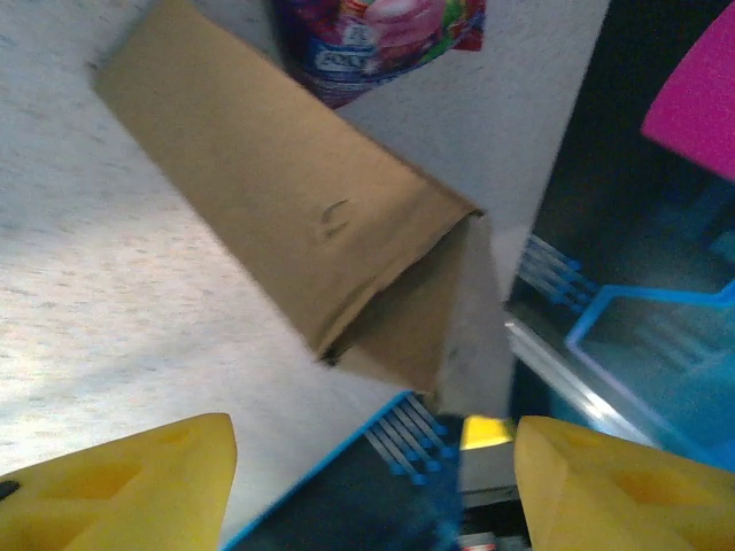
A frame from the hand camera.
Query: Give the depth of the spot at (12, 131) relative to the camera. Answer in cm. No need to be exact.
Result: 18 cm
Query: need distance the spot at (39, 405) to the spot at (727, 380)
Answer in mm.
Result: 752 mm
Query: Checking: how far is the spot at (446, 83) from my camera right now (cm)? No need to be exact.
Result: 33 cm
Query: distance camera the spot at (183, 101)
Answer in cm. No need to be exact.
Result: 15 cm
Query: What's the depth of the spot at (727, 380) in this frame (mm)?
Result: 587 mm
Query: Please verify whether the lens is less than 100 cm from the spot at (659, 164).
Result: yes
